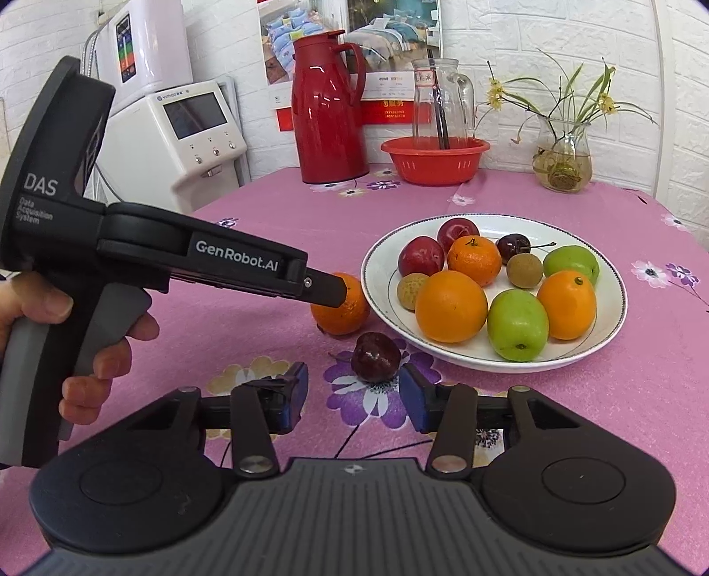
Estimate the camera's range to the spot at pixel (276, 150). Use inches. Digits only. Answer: 29.4
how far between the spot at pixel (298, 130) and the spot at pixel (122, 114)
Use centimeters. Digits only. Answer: 46.1
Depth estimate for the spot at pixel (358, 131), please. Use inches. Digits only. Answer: 22.5
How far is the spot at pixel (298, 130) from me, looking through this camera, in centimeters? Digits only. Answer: 57.0
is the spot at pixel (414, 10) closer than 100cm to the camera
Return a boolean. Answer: True
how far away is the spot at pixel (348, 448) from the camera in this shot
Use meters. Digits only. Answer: 0.157
